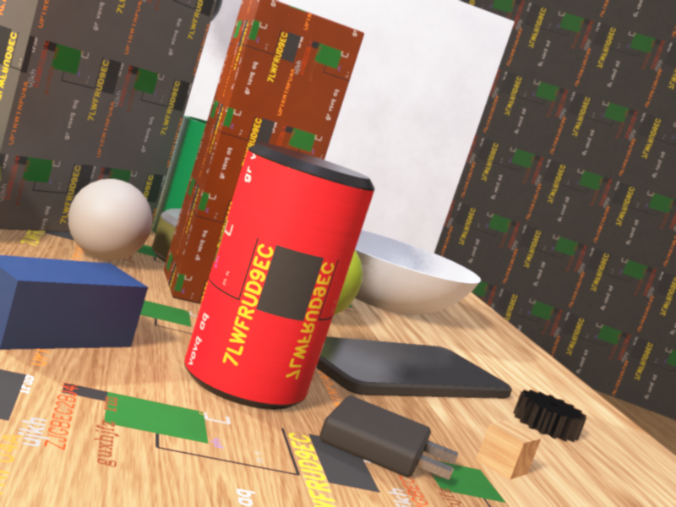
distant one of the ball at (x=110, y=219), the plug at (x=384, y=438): ball
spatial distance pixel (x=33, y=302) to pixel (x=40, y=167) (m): 0.23
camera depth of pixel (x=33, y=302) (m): 0.38
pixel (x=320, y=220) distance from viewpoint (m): 0.38
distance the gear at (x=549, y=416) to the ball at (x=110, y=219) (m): 0.31
